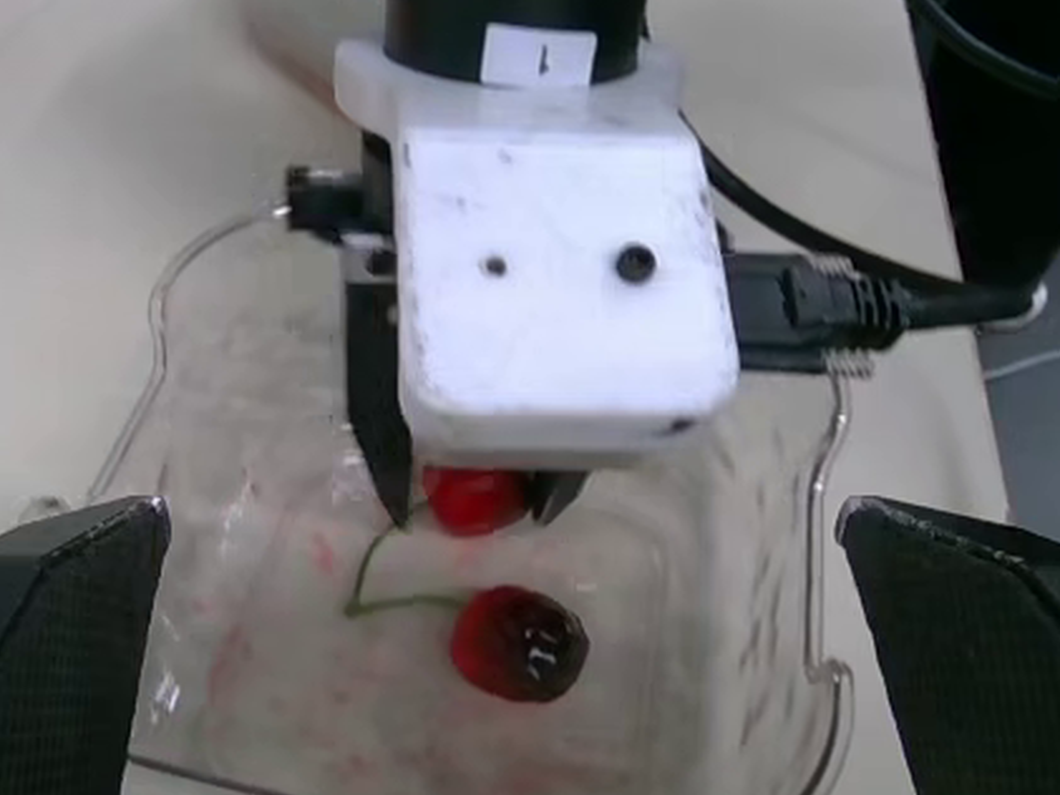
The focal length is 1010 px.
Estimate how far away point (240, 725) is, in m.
0.240
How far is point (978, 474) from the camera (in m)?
0.291
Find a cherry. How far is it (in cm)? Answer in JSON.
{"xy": [522, 645], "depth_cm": 23.5}
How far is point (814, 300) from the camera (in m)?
0.154
